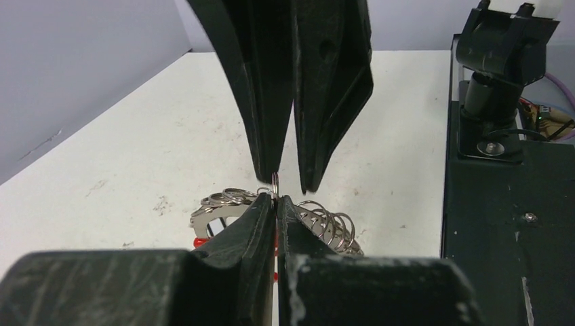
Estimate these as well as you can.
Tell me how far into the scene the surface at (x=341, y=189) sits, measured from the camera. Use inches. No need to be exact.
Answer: approx. 15 in
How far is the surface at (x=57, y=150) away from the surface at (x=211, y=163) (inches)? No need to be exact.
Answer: approx. 14 in
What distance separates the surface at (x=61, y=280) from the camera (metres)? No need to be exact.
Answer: approx. 0.03 m
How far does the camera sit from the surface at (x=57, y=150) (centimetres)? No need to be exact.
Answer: approx. 58 cm
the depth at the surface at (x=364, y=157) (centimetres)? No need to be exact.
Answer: approx. 41 cm
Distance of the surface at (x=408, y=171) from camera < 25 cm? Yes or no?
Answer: no
